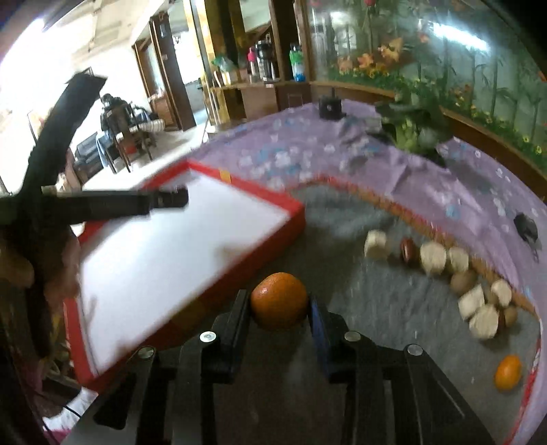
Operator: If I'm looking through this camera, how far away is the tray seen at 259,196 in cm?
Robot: Approximately 23.8 cm.
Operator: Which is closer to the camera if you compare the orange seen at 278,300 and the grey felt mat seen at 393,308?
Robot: The orange.
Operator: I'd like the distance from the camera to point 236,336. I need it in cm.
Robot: Approximately 7.8 cm.
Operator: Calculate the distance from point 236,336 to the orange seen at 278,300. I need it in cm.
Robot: Approximately 3.3 cm.
